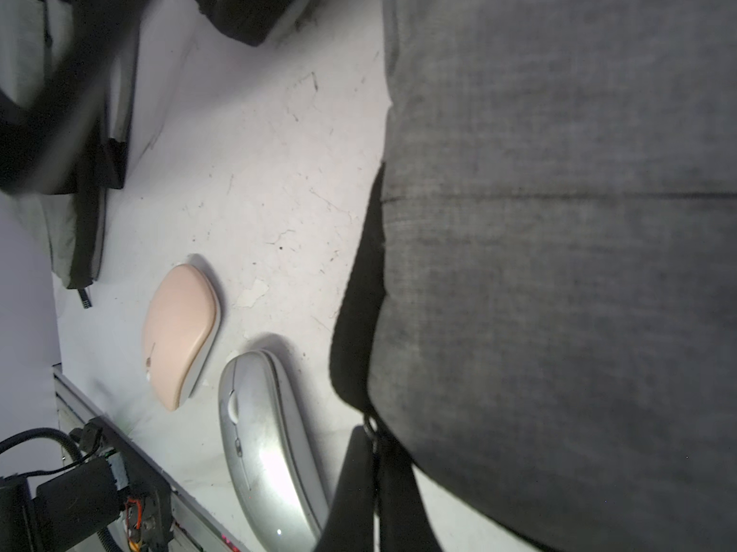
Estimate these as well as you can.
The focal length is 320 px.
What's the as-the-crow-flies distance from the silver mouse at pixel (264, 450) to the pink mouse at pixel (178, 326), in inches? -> roughly 4.1 inches
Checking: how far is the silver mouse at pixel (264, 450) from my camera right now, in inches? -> roughly 6.2 inches
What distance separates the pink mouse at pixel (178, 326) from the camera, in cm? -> roughly 21.0 centimeters
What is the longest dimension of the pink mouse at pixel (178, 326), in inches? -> roughly 3.3 inches
